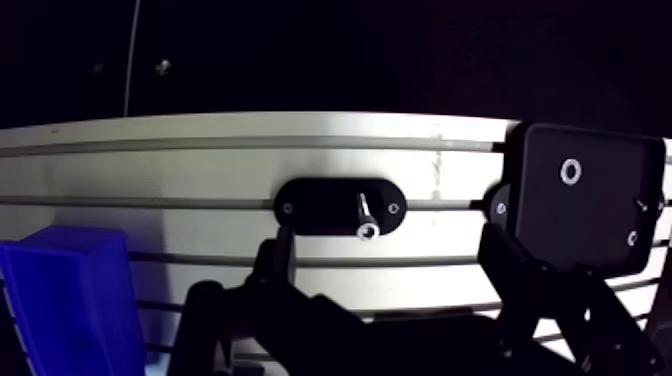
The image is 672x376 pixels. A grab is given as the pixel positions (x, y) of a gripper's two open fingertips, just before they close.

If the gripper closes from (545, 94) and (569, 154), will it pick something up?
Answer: Yes

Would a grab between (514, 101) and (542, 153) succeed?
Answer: Yes

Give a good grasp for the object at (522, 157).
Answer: [[545, 107], [561, 143]]

